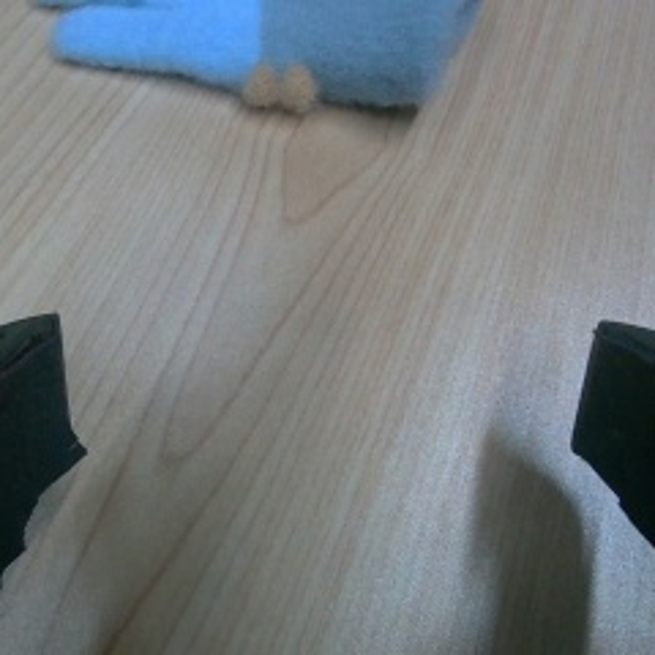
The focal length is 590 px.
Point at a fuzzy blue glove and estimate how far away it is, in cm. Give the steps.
Location: (293, 53)
Opposite edges: (58, 55), (448, 55)
Size in the image = 448 - 58 = 390 px
Real size ≈ 10.3 cm
Depth = focal length × real size / size in the image = 590 × 10.3 / 390 = 15.6 cm
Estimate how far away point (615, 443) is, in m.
0.08
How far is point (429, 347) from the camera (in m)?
0.12
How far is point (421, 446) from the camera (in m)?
0.11
